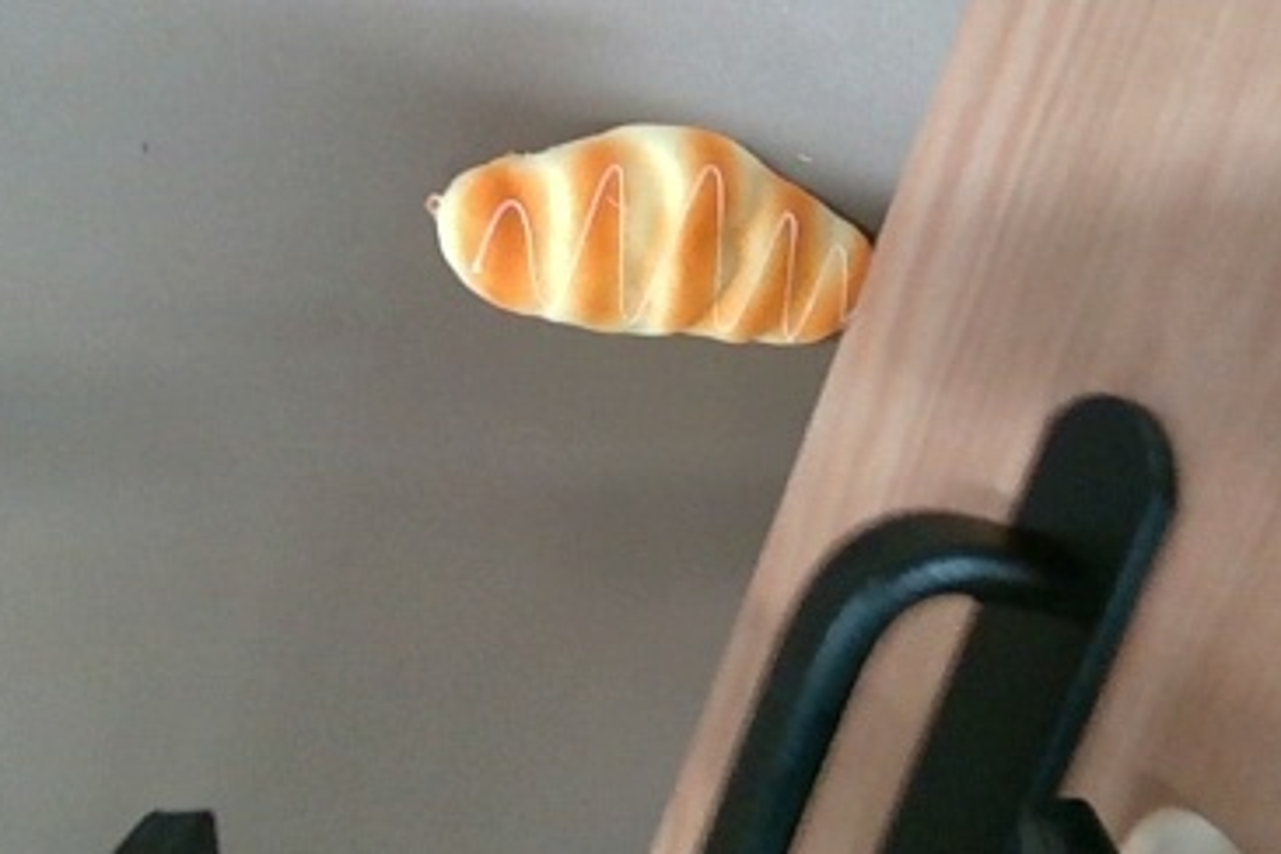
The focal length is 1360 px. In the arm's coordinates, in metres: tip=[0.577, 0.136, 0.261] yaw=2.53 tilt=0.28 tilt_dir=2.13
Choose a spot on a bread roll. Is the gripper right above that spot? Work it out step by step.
Bread roll: at (652, 243)
Spot straight below the gripper: (446, 282)
Gap right in the image ≈ 0.056 m
Gap up in the image ≈ 0.015 m
Image right, in the arm's axes = (cos(yaw), sin(yaw)) = (cos(2.53), sin(2.53)) = (-0.819, 0.574)
Image up, in the arm's axes = (-sin(yaw), cos(yaw)) = (-0.574, -0.819)
Move = gap right · image right + gap up · image up = 0.056 · (-0.819, 0.574) + 0.015 · (-0.574, -0.819) = (-0.054, 0.020) m
Target = tip + move = (0.577, 0.136) + (-0.054, 0.020) = (0.523, 0.156) m
Distance to move = √((-0.054)² + 0.020²) = 0.058 m
Lined up (within 0.02 m)? 0.058 ≥ 0.02, so no
